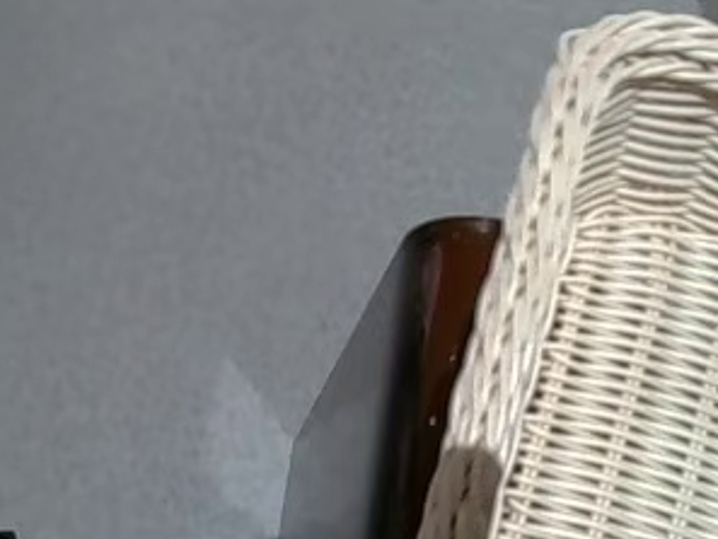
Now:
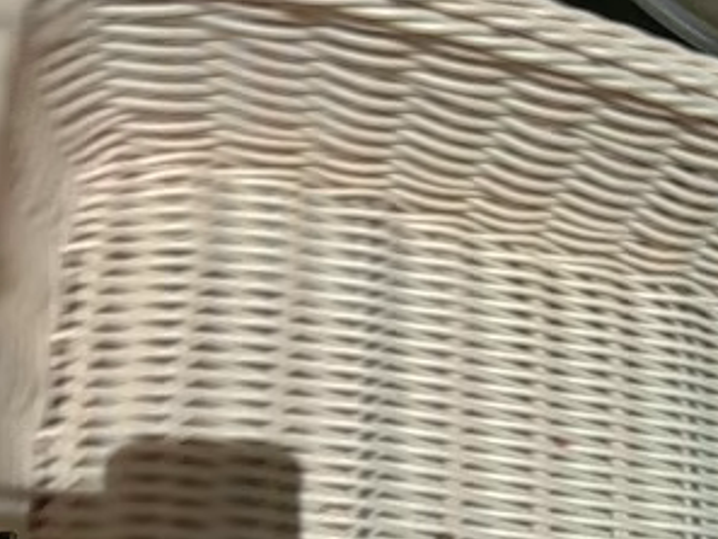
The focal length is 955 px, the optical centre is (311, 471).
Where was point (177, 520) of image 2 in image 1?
[611, 502]
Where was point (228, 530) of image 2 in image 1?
[648, 517]
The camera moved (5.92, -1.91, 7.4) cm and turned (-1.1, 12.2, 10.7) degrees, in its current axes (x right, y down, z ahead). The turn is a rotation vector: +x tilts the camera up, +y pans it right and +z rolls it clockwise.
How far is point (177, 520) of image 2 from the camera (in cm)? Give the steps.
Same point in image 1: (611, 502)
Lens distortion: small
With the camera's turn undone = (611, 502) rotated by (1.1, -12.2, -10.7) degrees = (399, 447)
Shift in x = 399 − 177 = 222 px
Pixels from centre = 399 − 311 = 88 px
Depth = (focal length × move right − pixels from centre × move ahead) / shift = (955 × 5.92 − 88 × 7.4) / 222 = (5653.6 − 651.2) / 222 = 5002.4 / 222 = 22.5 cm
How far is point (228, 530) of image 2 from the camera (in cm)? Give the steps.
Same point in image 1: (648, 517)
Lens distortion: small
With the camera's turn undone = (648, 517) rotated by (1.1, -12.2, -10.7) degrees = (434, 455)
Shift in x = 434 − 228 = 206 px
Pixels from centre = 434 − 311 = 123 px
Depth = (focal length × move right − pixels from centre × move ahead) / shift = (955 × 5.92 − 123 × 7.4) / 206 = (5653.6 − 910.2) / 206 = 4743.4 / 206 = 23.0 cm
